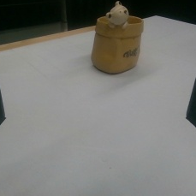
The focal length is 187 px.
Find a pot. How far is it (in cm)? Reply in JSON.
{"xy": [118, 43], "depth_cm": 27.9}
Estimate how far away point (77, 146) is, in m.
0.18
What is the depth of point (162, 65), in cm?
33.7
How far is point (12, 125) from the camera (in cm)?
20.7
